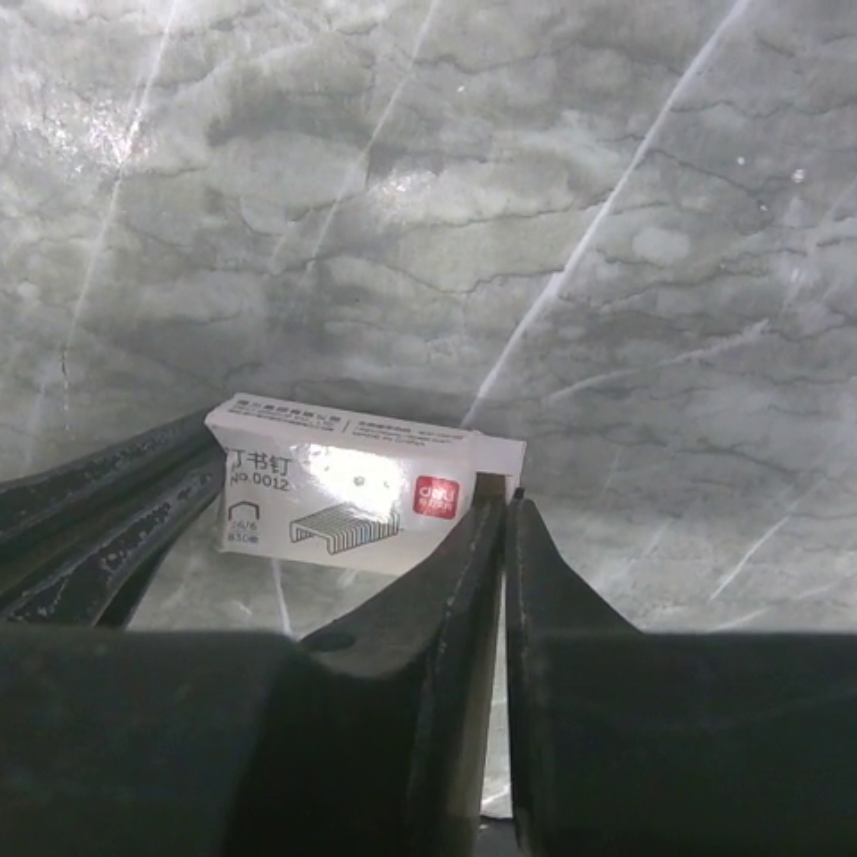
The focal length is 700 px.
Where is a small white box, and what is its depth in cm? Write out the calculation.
Location: (329, 486)
Opposite edges: (344, 564), (368, 414)
Size in the image = √((368 - 344)² + (564 - 414)²) = 152 px
Real size ≈ 3.1 cm
Distance = focal length · real size / size in the image = 700 · 3.1 / 152 = 14.3 cm
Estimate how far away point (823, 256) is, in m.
0.126
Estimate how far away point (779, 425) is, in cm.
14.7
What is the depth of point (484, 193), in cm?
12.3
